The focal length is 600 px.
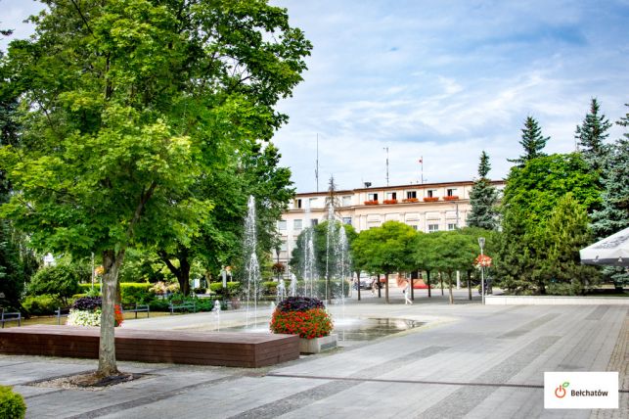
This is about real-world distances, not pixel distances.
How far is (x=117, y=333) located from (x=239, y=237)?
22.4m

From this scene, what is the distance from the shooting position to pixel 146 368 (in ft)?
44.3

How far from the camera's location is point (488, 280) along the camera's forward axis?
44906mm

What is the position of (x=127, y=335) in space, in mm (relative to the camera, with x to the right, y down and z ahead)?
(-4731, 3183, 15070)

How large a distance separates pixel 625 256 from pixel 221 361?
9.40 metres

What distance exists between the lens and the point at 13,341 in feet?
54.4

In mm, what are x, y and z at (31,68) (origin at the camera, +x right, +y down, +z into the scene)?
(-5637, -2818, 11867)

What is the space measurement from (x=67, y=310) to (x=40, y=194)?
72.5ft

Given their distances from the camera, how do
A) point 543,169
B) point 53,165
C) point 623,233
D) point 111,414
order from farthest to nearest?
point 543,169, point 623,233, point 53,165, point 111,414

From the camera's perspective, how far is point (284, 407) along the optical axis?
9.07 meters

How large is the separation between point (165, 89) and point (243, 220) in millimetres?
25796

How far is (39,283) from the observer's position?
35.5 m

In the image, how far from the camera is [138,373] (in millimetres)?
12797

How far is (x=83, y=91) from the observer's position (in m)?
11.7

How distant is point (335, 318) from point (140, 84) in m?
17.6

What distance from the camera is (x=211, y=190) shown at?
115ft

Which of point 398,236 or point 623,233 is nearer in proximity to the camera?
point 623,233

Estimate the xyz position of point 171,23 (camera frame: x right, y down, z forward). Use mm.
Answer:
(-2932, -3826, 12219)

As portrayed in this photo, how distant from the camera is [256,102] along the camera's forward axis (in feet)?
51.3

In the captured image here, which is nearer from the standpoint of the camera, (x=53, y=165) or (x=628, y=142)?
(x=53, y=165)

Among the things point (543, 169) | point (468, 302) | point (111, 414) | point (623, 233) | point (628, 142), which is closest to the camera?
point (111, 414)

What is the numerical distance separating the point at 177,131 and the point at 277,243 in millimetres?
35145

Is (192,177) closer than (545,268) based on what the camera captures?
Yes
